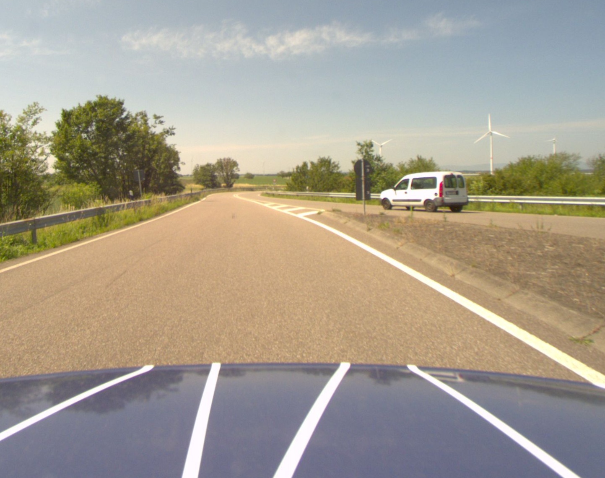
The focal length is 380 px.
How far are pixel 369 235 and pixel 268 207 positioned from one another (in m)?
13.2

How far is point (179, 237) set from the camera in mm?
10457

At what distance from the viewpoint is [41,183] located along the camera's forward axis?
15305 millimetres

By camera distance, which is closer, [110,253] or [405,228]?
[110,253]

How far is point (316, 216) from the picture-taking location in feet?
51.5

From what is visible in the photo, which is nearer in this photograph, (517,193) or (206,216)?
(206,216)

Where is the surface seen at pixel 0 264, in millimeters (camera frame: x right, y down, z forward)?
(-6554, 674, 7291)

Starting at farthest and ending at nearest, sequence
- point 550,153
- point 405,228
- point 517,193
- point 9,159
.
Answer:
point 550,153
point 517,193
point 9,159
point 405,228

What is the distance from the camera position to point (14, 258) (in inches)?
303

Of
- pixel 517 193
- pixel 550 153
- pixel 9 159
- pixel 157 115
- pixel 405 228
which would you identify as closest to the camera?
pixel 405 228

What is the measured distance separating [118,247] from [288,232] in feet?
15.2

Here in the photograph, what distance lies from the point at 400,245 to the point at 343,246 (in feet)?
4.09

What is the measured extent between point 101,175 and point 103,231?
15394 millimetres

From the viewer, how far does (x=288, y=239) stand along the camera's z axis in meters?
9.85

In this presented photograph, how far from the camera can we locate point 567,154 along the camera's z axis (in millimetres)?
91593

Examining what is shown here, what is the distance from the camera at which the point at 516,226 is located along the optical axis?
12.5m

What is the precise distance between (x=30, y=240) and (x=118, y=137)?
22194mm

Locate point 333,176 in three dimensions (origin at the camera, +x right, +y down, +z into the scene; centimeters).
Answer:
(332, -762, 4787)

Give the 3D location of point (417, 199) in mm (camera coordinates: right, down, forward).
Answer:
(4863, -1866, 18606)

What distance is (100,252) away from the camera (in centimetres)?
838

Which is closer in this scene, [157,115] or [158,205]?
[158,205]

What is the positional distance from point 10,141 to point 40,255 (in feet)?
33.0

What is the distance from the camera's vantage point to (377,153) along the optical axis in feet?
118
